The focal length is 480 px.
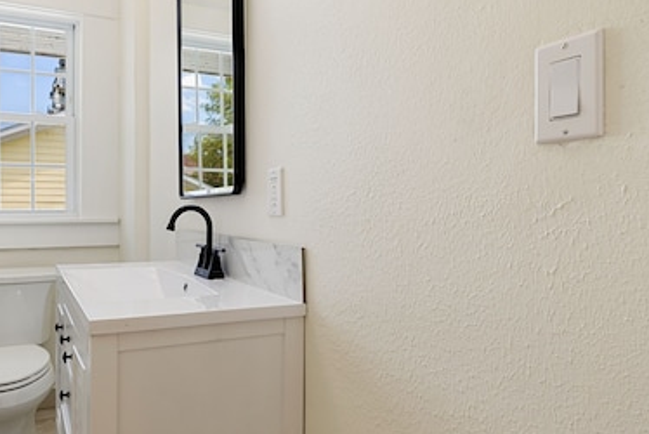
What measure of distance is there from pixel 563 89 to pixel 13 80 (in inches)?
109

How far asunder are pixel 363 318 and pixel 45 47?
2564 mm

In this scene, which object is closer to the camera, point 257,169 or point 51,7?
point 257,169

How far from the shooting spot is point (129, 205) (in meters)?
2.48

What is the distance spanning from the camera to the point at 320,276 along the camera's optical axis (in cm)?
115

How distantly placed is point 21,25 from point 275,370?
2.51 meters

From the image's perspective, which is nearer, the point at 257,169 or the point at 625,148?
the point at 625,148

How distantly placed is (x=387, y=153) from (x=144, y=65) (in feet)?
6.35

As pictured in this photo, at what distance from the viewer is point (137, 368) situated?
3.12 feet

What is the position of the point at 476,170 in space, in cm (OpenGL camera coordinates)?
(22, 7, -79)

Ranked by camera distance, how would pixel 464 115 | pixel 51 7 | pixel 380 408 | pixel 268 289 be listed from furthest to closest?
pixel 51 7 → pixel 268 289 → pixel 380 408 → pixel 464 115

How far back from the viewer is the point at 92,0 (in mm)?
2569

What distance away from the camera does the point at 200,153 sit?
1.77m

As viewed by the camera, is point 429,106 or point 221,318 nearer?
point 429,106

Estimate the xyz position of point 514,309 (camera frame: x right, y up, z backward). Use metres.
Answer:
(0.26, -0.13, -0.74)

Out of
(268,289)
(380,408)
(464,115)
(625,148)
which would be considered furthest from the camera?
(268,289)

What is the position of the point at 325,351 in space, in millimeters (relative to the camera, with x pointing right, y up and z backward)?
(-6, -310, -1125)

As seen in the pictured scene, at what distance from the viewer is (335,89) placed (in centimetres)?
110

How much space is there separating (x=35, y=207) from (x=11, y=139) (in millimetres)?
403

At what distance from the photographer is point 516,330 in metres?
0.74

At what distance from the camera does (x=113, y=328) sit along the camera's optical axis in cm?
91

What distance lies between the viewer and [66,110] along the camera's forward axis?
2610mm

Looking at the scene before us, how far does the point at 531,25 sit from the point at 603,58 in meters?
0.11
